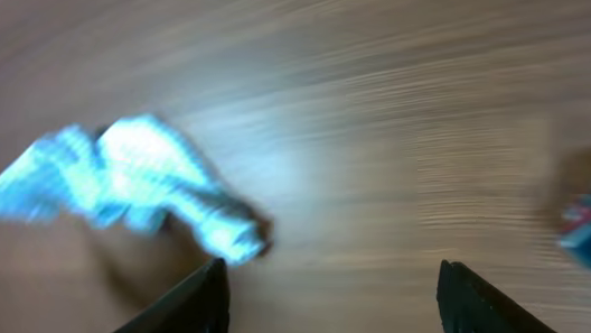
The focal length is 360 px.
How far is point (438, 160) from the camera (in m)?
0.264
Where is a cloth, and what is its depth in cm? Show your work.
Position in the image: (130, 174)
Edge pixels: (124, 223), (145, 116)
Size in the image = sqrt((145 - 124)^2 + (223 - 116)^2) = 109 px
True size ≈ 12.0 cm
Distance = focal length * true size / size in the image = 360 * 12.0 / 109 = 39.6 cm
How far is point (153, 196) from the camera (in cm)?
34.4
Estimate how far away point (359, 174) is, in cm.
28.7
